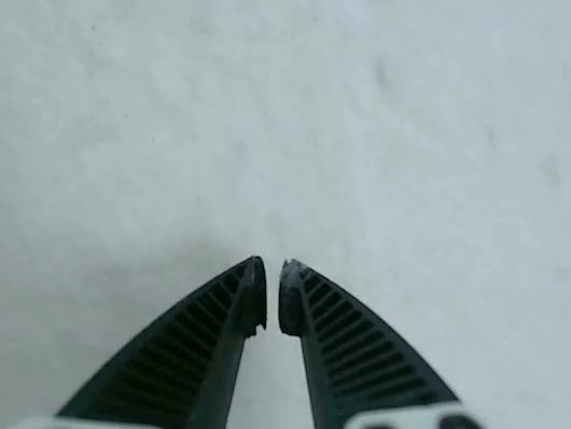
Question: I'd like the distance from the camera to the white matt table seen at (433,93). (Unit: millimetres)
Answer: 191 mm

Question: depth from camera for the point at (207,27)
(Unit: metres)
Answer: 0.179 m

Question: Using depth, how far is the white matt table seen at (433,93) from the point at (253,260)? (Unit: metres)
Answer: 0.105 m

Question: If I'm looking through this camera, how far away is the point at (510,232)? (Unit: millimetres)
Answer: 188 mm

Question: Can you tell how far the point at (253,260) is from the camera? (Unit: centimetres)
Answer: 14.0 cm

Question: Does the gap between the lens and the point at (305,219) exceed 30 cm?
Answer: nope

